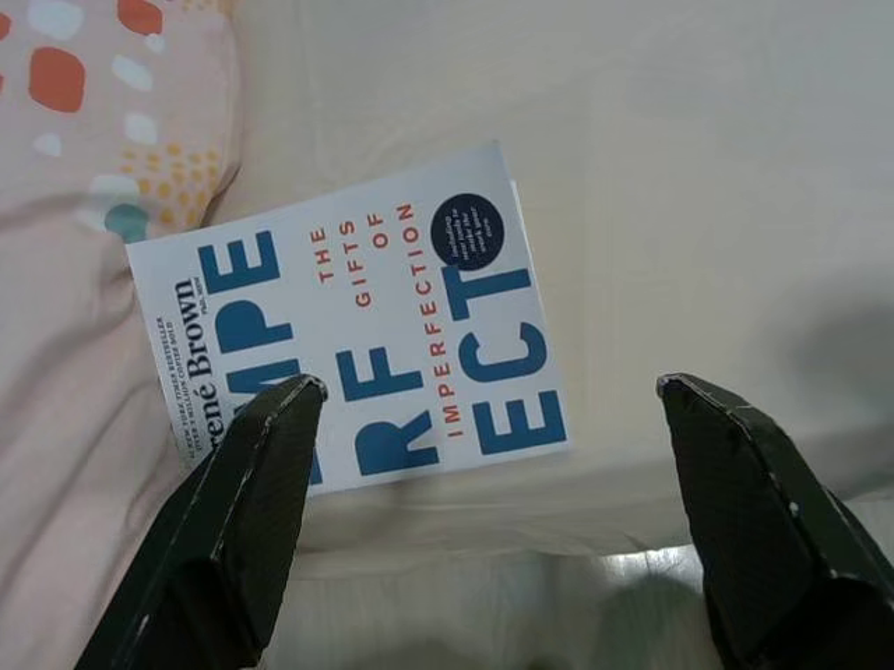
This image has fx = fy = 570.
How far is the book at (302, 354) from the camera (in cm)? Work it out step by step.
Actual span ≈ 19.4 cm
Edges: (164, 391), (537, 294)
Span in the image = √((537 - 164)² + (391 - 294)²) = 385 px
Distance = focal length · actual span / span in the image = 570 · 19.4 / 385 = 28.7 cm
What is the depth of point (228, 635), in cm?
7.3
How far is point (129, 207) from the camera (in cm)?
28.2
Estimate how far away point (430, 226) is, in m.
0.26
